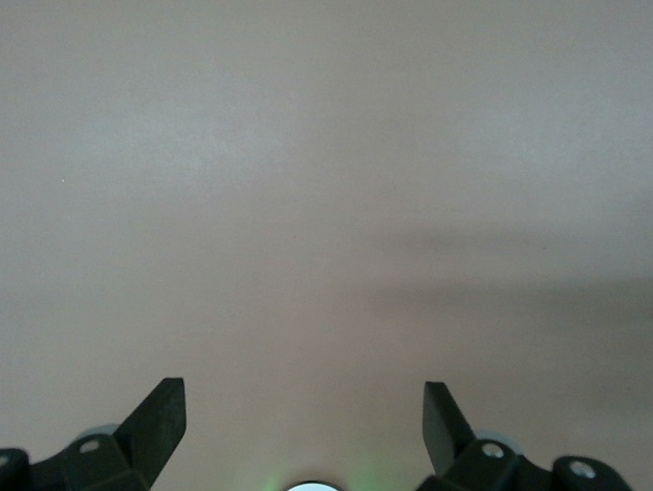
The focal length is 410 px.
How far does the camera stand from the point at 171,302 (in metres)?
0.655

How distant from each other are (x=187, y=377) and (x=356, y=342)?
0.950ft

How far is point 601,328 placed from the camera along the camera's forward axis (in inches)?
26.50

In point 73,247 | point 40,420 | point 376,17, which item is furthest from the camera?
point 40,420

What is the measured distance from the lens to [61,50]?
0.591m

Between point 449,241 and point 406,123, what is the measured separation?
0.196 m

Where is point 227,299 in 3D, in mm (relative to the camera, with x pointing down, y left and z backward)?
(87, 159, -655)

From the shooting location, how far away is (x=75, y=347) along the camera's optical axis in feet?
2.183

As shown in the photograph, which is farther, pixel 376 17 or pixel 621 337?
pixel 621 337

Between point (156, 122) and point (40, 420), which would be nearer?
point (156, 122)

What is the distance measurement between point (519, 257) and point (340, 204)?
303mm

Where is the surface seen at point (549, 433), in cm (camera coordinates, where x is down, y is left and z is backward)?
(33.2, -39.4, -70.2)

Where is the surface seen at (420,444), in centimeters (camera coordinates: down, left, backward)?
(34.8, -16.5, -70.2)

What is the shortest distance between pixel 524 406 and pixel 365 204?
1.474 feet

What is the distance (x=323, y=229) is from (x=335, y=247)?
3.5 cm

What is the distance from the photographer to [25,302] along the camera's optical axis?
0.651 meters

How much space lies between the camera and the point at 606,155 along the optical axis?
2.053ft

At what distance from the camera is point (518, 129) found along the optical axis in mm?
617

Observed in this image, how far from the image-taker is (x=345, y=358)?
2.213ft

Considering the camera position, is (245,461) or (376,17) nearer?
(376,17)

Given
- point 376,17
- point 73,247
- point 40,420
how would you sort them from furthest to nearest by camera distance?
point 40,420
point 73,247
point 376,17

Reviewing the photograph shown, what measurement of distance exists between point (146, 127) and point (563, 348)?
761 millimetres

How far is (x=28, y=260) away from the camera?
2.102 ft
